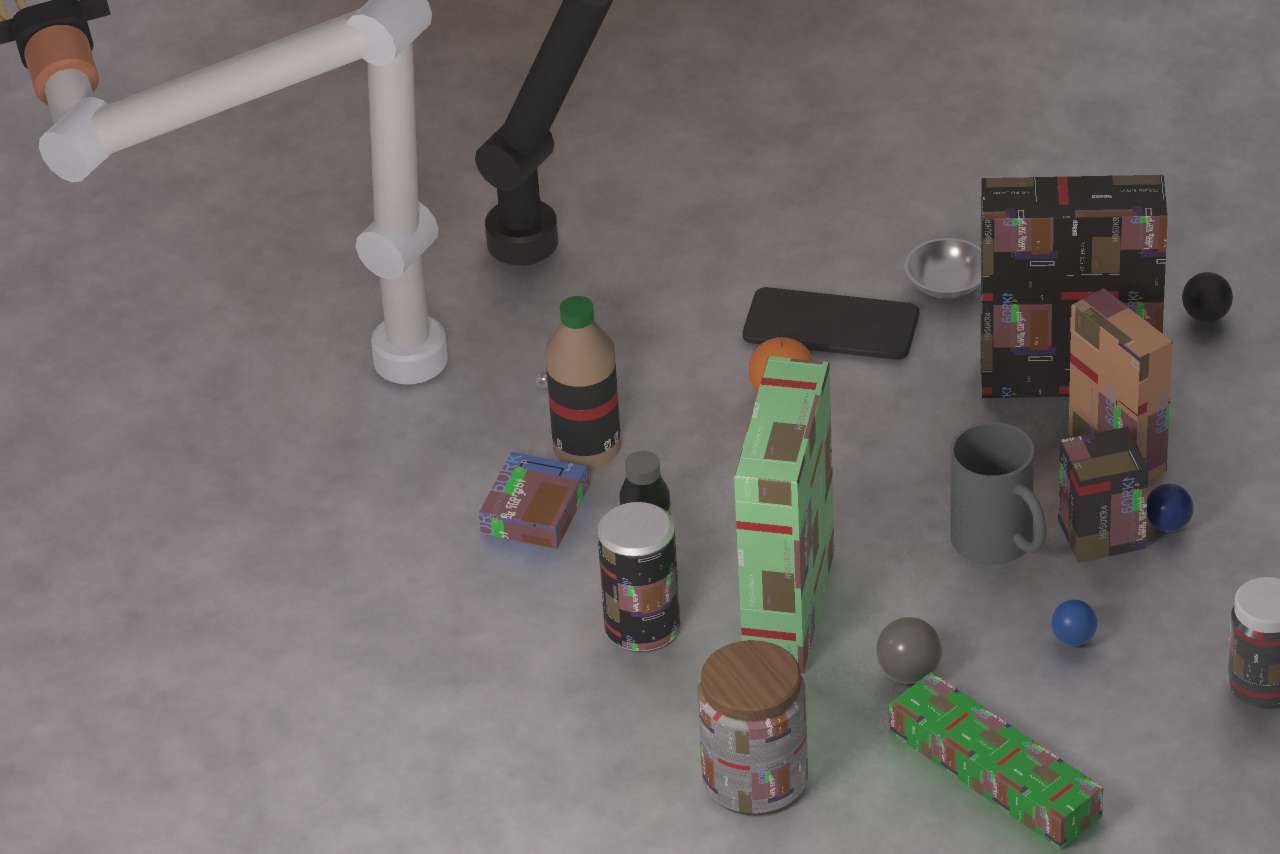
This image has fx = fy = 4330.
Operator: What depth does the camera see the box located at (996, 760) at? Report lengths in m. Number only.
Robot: 3.57
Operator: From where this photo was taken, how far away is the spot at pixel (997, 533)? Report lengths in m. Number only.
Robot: 3.77
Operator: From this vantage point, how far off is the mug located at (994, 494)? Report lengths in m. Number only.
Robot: 3.74
